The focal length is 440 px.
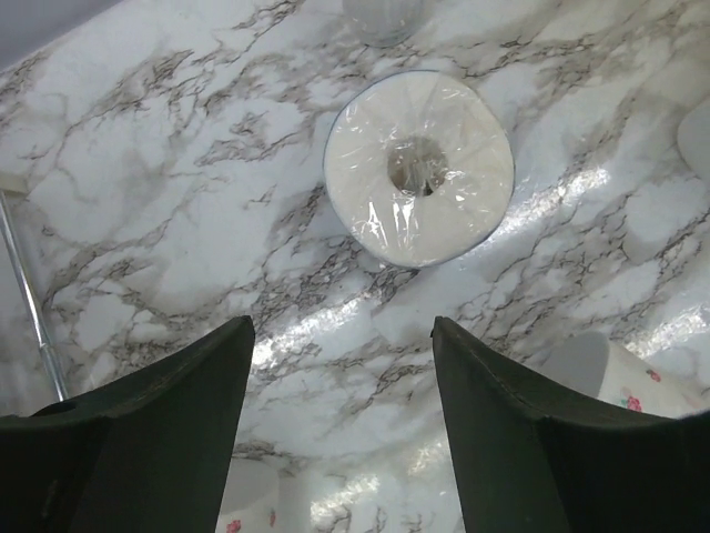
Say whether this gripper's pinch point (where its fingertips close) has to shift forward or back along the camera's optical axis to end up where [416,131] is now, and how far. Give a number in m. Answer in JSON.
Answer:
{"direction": "forward", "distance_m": 0.092}

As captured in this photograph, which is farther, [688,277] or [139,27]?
[139,27]

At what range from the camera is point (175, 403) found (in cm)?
8.8

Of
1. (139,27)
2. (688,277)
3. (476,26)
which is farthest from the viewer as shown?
(139,27)

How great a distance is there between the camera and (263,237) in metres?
0.362

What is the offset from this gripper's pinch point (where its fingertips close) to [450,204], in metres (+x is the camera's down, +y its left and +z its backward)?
(-0.056, -0.058, -0.092)

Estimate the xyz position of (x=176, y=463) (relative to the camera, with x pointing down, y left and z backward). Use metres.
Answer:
(0.039, 0.037, -0.088)

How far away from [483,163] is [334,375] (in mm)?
201

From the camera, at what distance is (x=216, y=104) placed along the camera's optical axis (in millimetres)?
372

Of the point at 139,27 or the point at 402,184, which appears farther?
the point at 139,27

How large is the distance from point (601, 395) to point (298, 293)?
224mm

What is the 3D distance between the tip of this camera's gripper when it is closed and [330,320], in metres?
0.205

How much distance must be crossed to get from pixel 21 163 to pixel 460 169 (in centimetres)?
39.3

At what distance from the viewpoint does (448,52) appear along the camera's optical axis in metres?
0.354

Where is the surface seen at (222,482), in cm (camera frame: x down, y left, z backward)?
(5.8, 3.7, -11.8)

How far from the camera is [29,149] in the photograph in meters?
0.389

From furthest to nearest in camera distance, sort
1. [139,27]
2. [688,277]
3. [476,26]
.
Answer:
[139,27]
[476,26]
[688,277]

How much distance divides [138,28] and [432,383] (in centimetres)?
40.0

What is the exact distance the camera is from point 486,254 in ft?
1.123

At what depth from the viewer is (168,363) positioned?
10.0 cm

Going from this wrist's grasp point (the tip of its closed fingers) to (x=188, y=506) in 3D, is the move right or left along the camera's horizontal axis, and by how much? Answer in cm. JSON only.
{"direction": "left", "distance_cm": 3.1}

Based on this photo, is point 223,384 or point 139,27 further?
point 139,27

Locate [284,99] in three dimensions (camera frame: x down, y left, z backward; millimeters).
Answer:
(-146, 62, -366)

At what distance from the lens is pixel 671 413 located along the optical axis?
0.236 m

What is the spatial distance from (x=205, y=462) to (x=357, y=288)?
0.252 meters

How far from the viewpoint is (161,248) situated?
37.1cm

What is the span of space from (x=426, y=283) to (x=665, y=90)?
23.8cm
